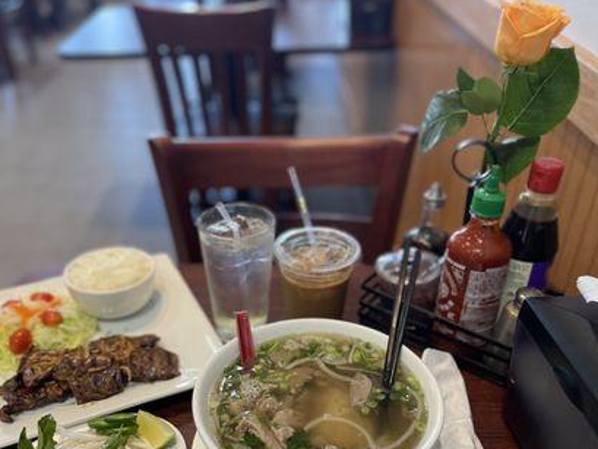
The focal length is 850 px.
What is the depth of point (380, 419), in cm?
74.8
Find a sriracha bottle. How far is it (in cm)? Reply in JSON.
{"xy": [477, 262], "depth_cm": 82.0}
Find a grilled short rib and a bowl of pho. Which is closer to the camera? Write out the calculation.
Grilled short rib: pixel (85, 372), depth ≈ 84.4 cm
Bowl of pho: pixel (316, 419), depth ≈ 75.5 cm
Depths: 75.5 < 84.4
Closer: bowl of pho
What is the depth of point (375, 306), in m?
0.931
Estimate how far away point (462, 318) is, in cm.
86.5
